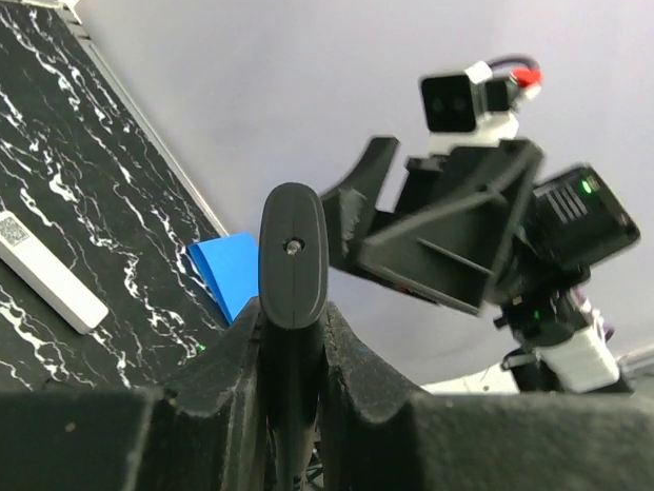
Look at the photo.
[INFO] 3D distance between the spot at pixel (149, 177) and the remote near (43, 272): 29.3 cm.
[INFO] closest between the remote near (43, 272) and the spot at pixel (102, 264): The remote near (43, 272).
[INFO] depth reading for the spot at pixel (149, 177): 70.9 cm.
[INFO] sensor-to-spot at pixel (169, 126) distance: 83.1 cm.
